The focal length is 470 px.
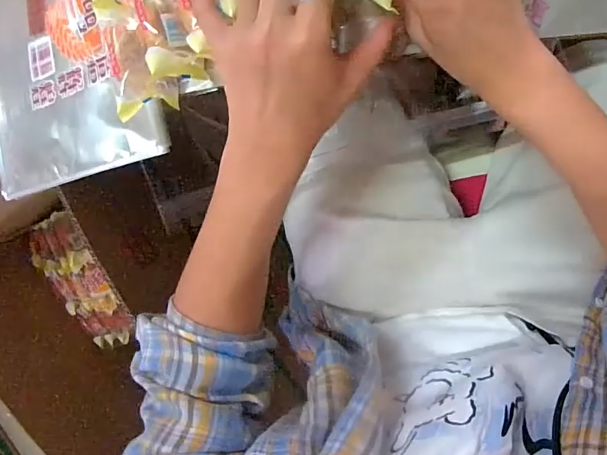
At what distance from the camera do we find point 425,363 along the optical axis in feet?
1.31

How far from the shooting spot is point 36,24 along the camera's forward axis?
0.40m

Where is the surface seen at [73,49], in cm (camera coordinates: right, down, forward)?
(-23.5, -16.0, 39.9)

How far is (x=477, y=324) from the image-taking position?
406mm

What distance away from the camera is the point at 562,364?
0.32 metres

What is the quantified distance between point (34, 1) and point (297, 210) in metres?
0.37

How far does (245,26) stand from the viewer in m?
0.27

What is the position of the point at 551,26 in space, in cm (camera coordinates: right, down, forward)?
(19.7, -16.0, 31.4)

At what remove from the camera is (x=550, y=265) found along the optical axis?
406 millimetres

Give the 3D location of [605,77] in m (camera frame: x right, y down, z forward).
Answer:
(0.298, -0.144, 0.379)

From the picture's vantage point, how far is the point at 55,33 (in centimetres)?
40.0

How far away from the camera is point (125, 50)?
345mm

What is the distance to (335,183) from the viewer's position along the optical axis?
468 mm
